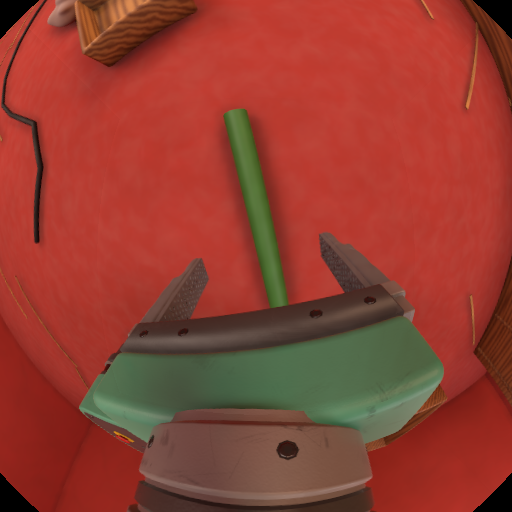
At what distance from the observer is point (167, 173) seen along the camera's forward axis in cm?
29.3

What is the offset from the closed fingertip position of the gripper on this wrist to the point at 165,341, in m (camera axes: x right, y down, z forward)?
(-0.040, 0.032, -0.118)

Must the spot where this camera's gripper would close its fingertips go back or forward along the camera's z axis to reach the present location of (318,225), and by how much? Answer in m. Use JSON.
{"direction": "forward", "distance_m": 0.134}

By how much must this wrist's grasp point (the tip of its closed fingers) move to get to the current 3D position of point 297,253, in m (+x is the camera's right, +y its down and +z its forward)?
(0.066, -0.006, 0.154)

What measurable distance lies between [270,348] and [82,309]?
648 mm

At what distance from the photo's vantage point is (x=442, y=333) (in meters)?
0.427

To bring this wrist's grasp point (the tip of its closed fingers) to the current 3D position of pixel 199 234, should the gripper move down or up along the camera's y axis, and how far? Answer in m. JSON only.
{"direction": "up", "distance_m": 0.038}

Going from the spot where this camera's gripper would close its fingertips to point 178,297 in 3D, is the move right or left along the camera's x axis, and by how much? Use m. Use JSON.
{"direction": "left", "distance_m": 0.058}

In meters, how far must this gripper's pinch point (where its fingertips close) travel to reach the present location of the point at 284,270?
0.175

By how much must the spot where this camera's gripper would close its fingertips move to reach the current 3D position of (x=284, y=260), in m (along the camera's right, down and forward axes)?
(0.044, 0.006, 0.160)

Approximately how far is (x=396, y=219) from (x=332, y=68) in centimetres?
29.2

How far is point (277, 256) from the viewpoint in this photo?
31.3cm

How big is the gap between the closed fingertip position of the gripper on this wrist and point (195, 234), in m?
0.186

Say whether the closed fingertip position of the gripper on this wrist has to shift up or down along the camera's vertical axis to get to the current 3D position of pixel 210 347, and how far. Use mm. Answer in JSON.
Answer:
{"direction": "down", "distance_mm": 29}

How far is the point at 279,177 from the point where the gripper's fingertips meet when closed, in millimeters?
166

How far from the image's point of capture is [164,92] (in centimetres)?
23.7

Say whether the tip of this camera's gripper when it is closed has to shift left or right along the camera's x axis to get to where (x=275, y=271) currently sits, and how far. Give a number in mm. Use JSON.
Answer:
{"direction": "right", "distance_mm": 26}

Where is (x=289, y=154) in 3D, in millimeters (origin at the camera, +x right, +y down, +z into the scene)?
(51, -155, 279)

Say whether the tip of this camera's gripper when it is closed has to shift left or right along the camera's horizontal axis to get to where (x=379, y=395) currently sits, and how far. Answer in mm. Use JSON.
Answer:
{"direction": "right", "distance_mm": 23}

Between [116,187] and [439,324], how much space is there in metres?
0.895
